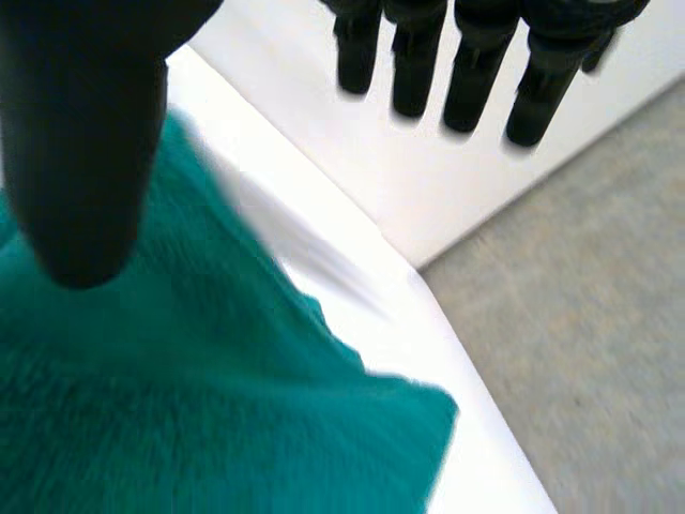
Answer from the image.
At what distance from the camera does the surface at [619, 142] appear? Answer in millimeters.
Approximately 731 mm.
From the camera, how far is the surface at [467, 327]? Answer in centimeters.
Approximately 73.5 cm.
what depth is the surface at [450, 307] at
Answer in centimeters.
Approximately 77.8 cm.
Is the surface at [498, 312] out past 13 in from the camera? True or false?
True.
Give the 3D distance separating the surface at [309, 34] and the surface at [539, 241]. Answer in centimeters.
Approximately 50.5 cm.
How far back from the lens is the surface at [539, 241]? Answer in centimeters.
Approximately 73.2 cm.
